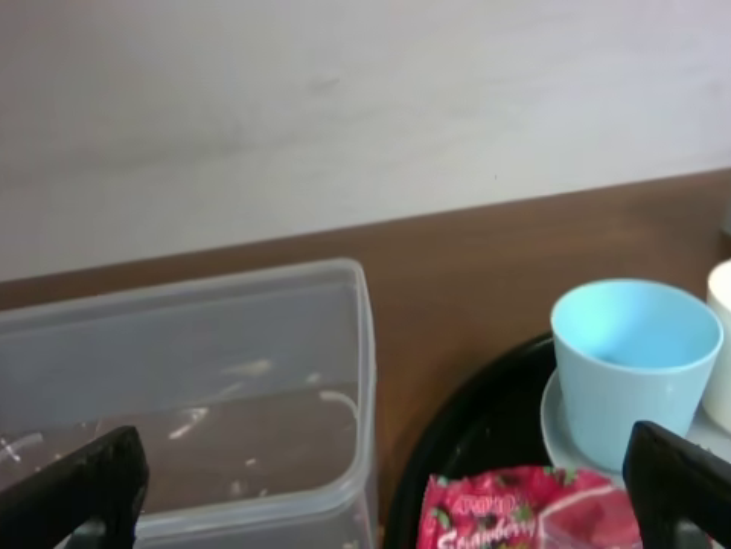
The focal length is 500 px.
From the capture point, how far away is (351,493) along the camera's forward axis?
0.600ft

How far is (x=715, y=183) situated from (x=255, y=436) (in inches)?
22.93

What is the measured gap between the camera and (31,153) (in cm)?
59.3

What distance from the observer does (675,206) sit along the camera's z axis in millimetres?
532

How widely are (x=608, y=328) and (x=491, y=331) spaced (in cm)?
12.9

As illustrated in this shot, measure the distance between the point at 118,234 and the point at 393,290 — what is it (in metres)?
0.39

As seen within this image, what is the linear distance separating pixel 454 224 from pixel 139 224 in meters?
0.39

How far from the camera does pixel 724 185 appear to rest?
557 millimetres

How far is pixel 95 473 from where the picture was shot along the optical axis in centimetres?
8.1

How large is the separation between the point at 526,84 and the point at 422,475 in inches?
17.94

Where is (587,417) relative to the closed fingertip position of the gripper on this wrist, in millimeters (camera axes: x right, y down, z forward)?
(109, 39, 151)

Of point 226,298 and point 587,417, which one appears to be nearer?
point 587,417

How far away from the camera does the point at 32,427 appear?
0.39 m

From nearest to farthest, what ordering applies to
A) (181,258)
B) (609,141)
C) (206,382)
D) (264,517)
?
(264,517)
(206,382)
(609,141)
(181,258)

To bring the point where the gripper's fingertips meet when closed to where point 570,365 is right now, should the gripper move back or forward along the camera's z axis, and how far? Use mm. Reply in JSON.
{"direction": "forward", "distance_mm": 141}

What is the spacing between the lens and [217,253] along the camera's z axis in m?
0.63

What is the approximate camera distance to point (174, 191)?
0.61 m

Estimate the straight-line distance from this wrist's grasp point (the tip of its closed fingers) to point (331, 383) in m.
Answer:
0.28

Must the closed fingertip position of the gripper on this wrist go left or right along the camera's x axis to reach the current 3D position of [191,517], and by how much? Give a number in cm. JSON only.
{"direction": "left", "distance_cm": 6.7}

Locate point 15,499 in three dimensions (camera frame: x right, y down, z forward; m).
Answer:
(-0.047, 0.030, 0.068)

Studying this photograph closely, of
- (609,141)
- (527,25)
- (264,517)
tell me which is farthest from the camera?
(609,141)

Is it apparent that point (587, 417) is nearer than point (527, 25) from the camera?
Yes

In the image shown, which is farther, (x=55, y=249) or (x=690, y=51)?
(x=55, y=249)

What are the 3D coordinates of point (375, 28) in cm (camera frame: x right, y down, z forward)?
(1.1, -26.2, 52.5)

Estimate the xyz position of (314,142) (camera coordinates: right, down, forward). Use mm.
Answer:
(-59, -154, 584)

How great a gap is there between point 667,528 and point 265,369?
12.37 inches

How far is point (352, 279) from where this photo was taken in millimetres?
324
